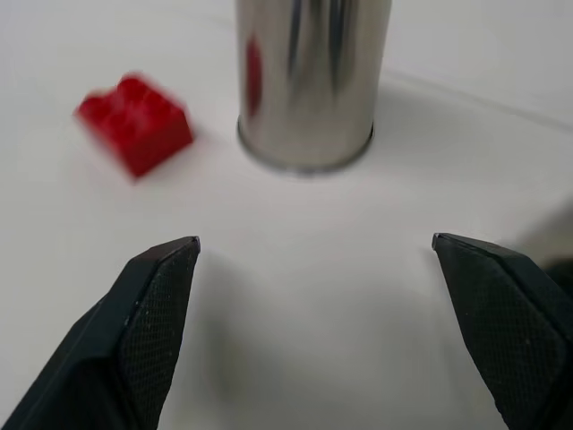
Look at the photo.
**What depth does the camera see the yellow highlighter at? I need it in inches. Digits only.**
Not in this picture

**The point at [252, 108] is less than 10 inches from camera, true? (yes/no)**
Yes

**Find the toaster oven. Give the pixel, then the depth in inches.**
Toaster oven not found

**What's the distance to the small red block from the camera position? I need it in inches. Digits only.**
5.7

